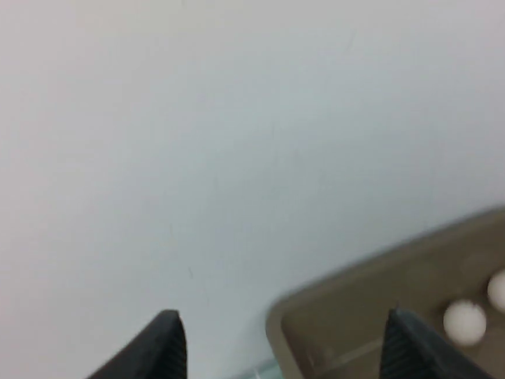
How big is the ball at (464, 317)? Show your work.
True span ≈ 4.9 cm
Edge pixels: (464, 300), (464, 346)
Apparent span = 346 - 300 = 46 px
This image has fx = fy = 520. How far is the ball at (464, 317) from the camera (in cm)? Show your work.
Depth = focal length · true span / apparent span = 520 · 4.9 / 46 = 55.4 cm
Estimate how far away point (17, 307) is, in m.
0.369
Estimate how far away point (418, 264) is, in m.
0.527
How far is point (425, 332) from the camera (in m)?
0.100
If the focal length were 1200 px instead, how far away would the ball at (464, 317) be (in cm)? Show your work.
Depth = focal length · true span / apparent span = 1200 · 4.9 / 46 = 127.8 cm
